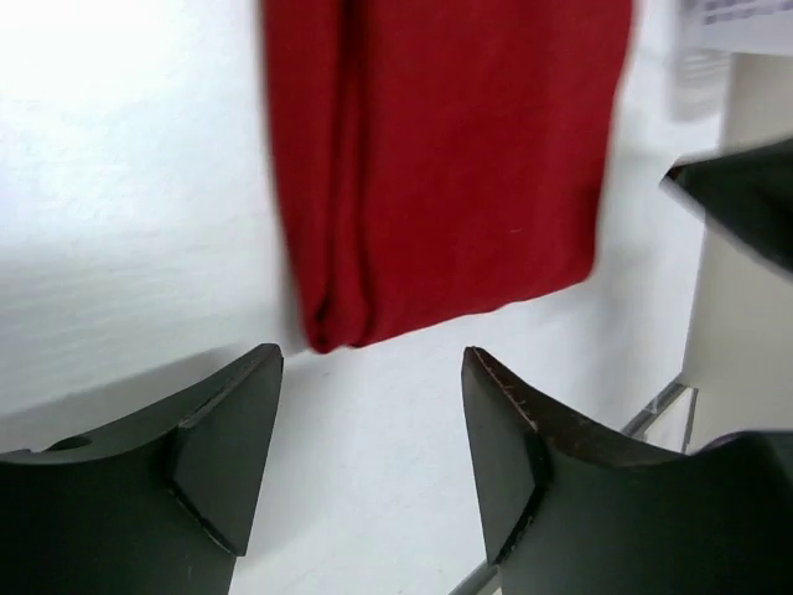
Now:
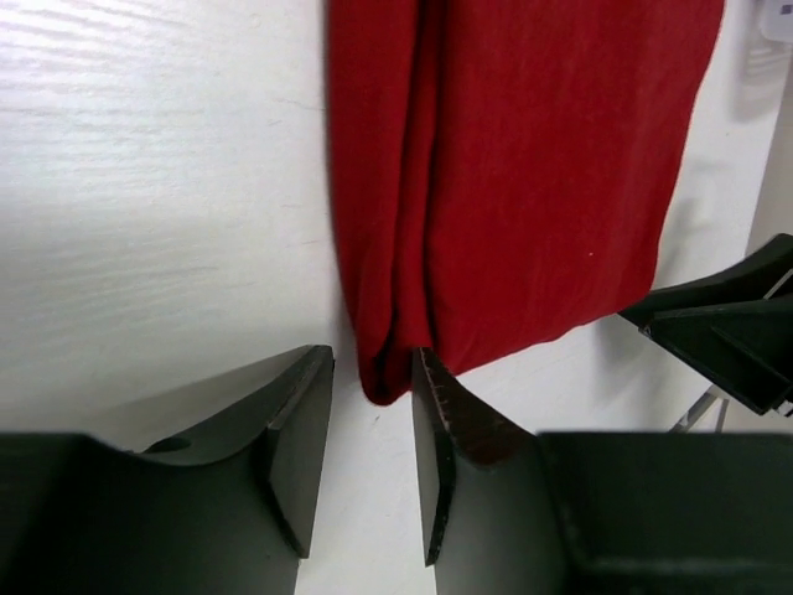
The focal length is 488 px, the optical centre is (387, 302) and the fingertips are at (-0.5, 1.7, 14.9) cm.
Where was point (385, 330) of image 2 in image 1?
[322, 291]
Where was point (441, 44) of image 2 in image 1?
[362, 50]
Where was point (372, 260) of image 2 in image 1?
[309, 232]
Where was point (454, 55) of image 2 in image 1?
[373, 59]
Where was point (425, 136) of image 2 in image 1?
[352, 128]
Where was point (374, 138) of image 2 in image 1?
[306, 129]
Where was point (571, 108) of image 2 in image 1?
[486, 104]
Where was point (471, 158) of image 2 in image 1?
[394, 146]
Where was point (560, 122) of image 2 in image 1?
[481, 116]
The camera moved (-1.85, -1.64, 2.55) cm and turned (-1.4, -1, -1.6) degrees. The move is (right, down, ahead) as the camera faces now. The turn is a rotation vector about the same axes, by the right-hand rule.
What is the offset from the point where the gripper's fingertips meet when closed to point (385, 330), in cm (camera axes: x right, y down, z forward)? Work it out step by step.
Match in image 1: (322, 291)
Lens distortion: small
Without the rotation = (322, 291) rotated by (1.4, 1, 1.6) degrees = (331, 277)
Parallax in x = 331 − 385 = -54 px
Pixels from centre = 331 − 387 = -56 px
Depth = (focal length × move right − pixels from centre × move ahead) / parallax = (488 × (-1.85) − (-56) × 2.55) / (-54) = (-902.8 − (-142.8)) / (-54) = -760 / (-54) = 14.1 cm
Right of the camera = (x − centre x) × depth / focal length = (385 − 387) × 14.1 / 488 = -0.1 cm
Down from the camera = (y − centre y) × depth / focal length = (330 − 302) × 14.1 / 488 = 0.8 cm
From the fingertips = (right, down, depth) − fingertips = (-0.1, 0.8, 14.1) − (-0.5, 1.7, 14.9) = (0.4, -0.9, -0.8) cm
Between the fingers? maybe
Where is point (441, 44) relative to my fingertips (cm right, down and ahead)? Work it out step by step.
Match in image 1: (362, 50)
Lens distortion: small
Without the rotation = (362, 50) rotated by (1.4, 1, 1.6) degrees = (378, 34)
Parallax in x = 378 − 441 = -63 px
Pixels from centre = 378 − 387 = -9 px
Depth = (focal length × move right − pixels from centre × move ahead) / parallax = (488 × (-1.85) − (-9) × 2.55) / (-63) = (-902.8 − (-22.95)) / (-63) = -879.85 / (-63) = 14.0 cm
Right of the camera = (x − centre x) × depth / focal length = (441 − 387) × 14.0 / 488 = 1.5 cm
Down from the camera = (y − centre y) × depth / focal length = (44 − 302) × 14.0 / 488 = -7.4 cm
From the fingertips = (right, down, depth) − fingertips = (1.5, -7.4, 14.0) − (-0.5, 1.7, 14.9) = (2.0, -9.1, -0.9) cm
Between the fingers? no
